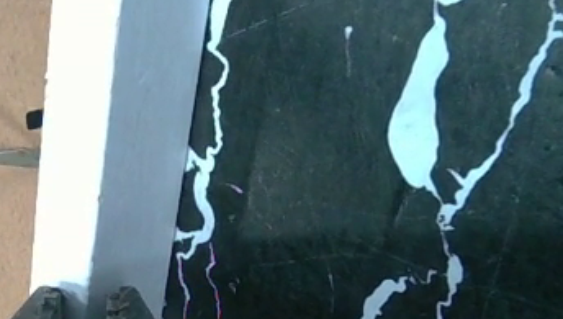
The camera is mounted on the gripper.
1. Find the depth of point column 53, row 41.
The camera is 0.129 m from point column 53, row 41.
2. what is distance of point column 380, row 90 to the camera
0.126 m.
3. How far from point column 334, row 305 is point column 210, row 7?
About 0.062 m.
4. I want to know how far point column 292, row 280 is from point column 380, row 90.
Straight line: 0.040 m.
5. What is the distance between point column 53, row 41 and point column 254, row 192, measured point to point?
They're about 0.049 m apart.
6. camera to point column 210, row 7 distance pls
Around 0.143 m.
7. Looking at this photo, what's the depth of point column 385, row 48?
0.125 m from the camera.
8. what is distance of point column 334, row 305 to the camera
That's 0.136 m.
